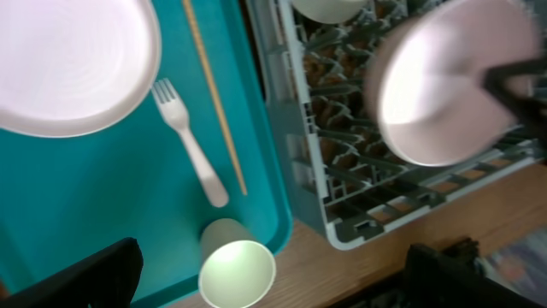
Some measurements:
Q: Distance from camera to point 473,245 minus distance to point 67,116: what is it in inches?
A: 9.4 inches
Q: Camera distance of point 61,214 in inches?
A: 11.3 inches
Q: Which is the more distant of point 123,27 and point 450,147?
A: point 123,27
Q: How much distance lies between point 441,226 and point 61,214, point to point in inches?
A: 22.1 inches
